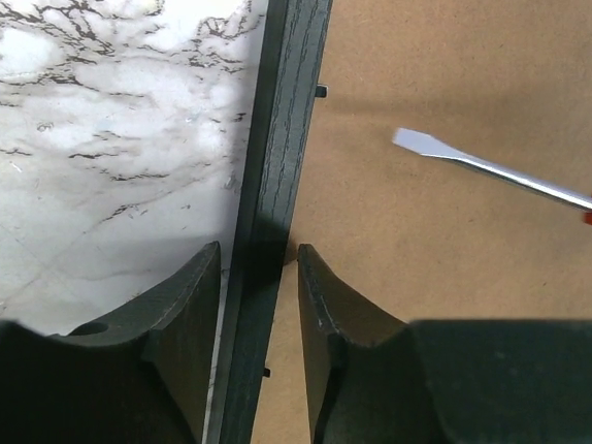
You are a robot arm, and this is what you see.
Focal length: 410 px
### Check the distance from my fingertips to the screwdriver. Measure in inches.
around 3.1 in

